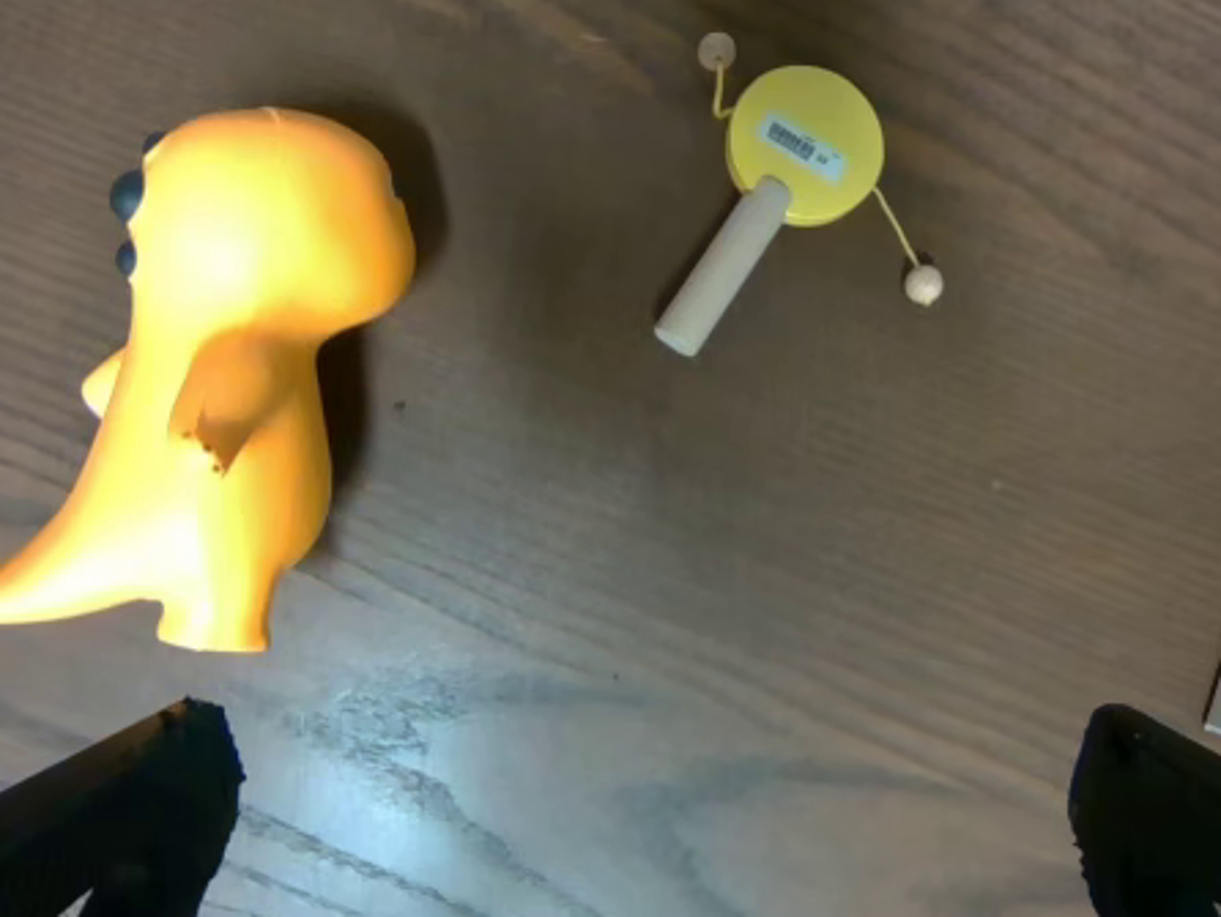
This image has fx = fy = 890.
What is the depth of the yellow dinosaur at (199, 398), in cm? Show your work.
Actual size: about 13.1 cm
Edges: (105, 607), (326, 121)
Size in the image = sqrt((326 - 105)^2 + (607 - 121)^2) = 534 px
Depth = focal length * actual size / size in the image = 890 * 13.1 / 534 = 21.8 cm
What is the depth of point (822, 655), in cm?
28.4
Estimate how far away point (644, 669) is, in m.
0.28
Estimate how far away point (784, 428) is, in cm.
28.4
